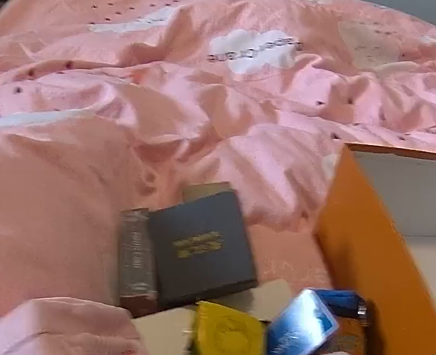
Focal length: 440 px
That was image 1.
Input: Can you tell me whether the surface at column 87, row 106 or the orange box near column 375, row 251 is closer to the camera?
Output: orange box near column 375, row 251
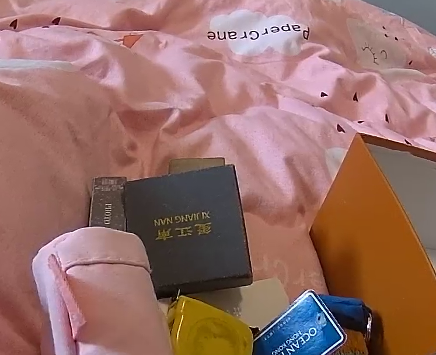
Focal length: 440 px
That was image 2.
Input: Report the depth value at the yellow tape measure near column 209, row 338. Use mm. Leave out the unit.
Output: 236
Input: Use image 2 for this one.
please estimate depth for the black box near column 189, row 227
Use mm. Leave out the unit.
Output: 269
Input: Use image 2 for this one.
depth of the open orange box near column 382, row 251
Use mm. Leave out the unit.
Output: 301
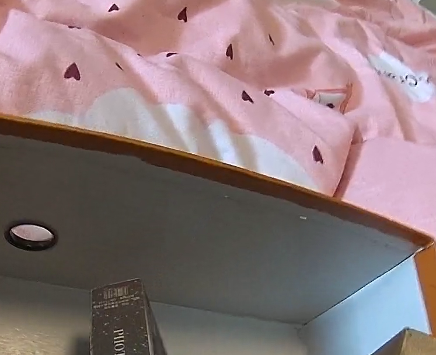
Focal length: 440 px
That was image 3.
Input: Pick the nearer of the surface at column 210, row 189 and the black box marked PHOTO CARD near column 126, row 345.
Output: black box marked PHOTO CARD near column 126, row 345
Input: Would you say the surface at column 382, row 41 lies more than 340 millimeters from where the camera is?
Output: Yes
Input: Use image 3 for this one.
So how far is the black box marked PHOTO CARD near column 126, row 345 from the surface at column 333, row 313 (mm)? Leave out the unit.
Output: 165
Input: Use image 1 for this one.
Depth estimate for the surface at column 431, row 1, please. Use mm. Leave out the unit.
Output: 1946
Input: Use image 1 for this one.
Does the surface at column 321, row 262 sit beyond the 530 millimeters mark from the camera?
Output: No
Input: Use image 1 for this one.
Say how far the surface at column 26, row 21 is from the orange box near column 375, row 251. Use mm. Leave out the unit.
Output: 860
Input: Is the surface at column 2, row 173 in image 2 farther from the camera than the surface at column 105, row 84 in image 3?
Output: No
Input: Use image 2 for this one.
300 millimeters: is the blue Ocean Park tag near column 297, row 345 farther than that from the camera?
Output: No
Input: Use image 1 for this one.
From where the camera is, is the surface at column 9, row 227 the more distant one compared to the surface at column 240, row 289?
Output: No
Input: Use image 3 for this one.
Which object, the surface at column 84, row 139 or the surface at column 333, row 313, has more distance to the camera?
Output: surface at column 333, row 313
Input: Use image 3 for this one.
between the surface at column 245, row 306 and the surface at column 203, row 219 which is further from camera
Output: surface at column 245, row 306
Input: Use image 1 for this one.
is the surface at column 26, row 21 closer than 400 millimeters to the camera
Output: No
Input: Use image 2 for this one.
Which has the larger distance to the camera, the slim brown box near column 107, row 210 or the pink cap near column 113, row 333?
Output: slim brown box
